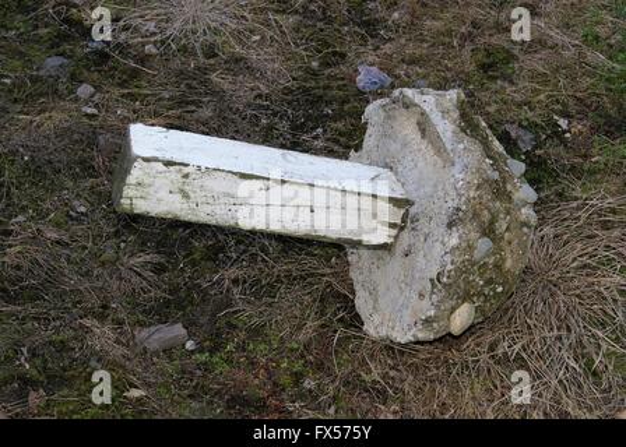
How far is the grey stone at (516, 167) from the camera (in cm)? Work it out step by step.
Edges: (516, 159), (516, 177)
Actual size: about 5.8 cm
Size in the image = 177 - 159 = 18 px
Focal length: about 900 px
Depth = focal length * actual size / size in the image = 900 * 5.8 / 18 = 290.0 cm
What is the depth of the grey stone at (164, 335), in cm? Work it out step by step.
Edges: (135, 342), (187, 330)
Actual size: about 18.6 cm
Size in the image = sqrt((187 - 135)^2 + (342 - 330)^2) = 53 px
Depth = focal length * actual size / size in the image = 900 * 18.6 / 53 = 315.8 cm
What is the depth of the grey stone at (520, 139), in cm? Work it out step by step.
Edges: (509, 123), (530, 150)
Actual size: about 14.9 cm
Size in the image = sqrt((530 - 509)^2 + (150 - 123)^2) = 34 px
Depth = focal length * actual size / size in the image = 900 * 14.9 / 34 = 394.4 cm
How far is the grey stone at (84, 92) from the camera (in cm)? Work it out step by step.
Edges: (75, 91), (95, 91)
Actual size: about 8.8 cm
Size in the image = 95 - 75 = 20 px
Depth = focal length * actual size / size in the image = 900 * 8.8 / 20 = 396.0 cm
